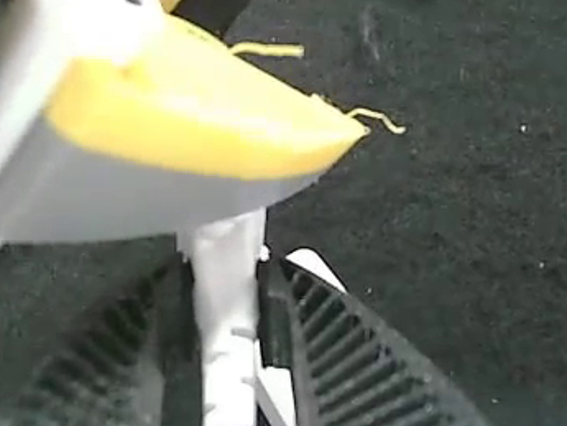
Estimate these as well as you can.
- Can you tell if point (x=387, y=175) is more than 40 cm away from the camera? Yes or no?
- no
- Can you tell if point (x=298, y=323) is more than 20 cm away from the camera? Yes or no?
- no
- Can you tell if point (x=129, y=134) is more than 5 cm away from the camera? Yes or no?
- yes
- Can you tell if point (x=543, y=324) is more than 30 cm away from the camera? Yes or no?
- no
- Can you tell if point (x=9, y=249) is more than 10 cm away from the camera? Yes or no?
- yes
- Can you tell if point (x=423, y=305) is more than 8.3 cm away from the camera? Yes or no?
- yes
